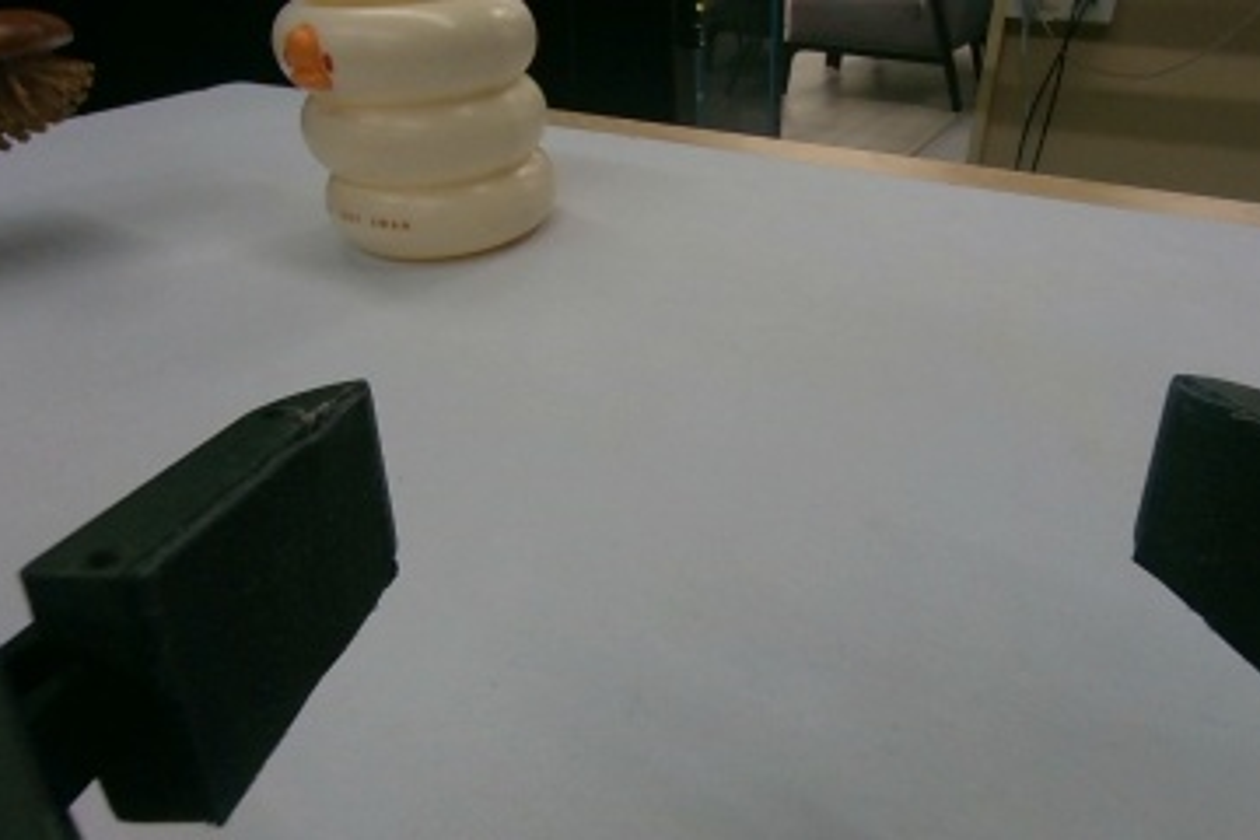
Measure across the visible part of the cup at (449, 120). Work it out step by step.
Real size ≈ 9.8 cm
Endpoints: (305, 137), (545, 110)
Apparent size = √((545 - 305)² + (137 - 110)²) = 242 px
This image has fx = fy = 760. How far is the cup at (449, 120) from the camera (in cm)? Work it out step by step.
Distance from the camera = focal length · real size / apparent size = 760 · 9.8 / 242 = 30.8 cm
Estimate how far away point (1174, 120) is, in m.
1.284
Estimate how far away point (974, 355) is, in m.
0.259
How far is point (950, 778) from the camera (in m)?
0.138
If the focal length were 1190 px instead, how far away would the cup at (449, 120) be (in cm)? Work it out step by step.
Distance from the camera = focal length · real size / apparent size = 1190 · 9.8 / 242 = 48.2 cm
